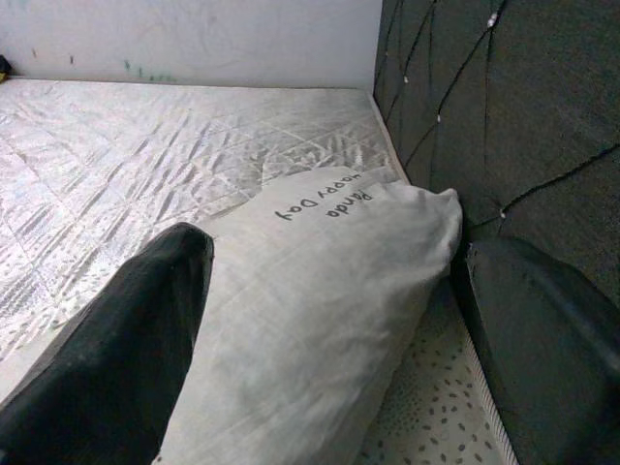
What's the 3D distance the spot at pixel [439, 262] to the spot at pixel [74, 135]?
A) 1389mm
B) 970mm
B
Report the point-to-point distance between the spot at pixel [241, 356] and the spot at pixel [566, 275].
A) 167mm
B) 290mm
B
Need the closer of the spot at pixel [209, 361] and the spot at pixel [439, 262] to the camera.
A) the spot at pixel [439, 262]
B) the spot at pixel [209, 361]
B
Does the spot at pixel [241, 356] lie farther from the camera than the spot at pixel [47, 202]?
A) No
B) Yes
A
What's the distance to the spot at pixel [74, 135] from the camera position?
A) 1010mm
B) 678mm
A
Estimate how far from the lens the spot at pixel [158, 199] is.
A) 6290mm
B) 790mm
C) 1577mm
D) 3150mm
B
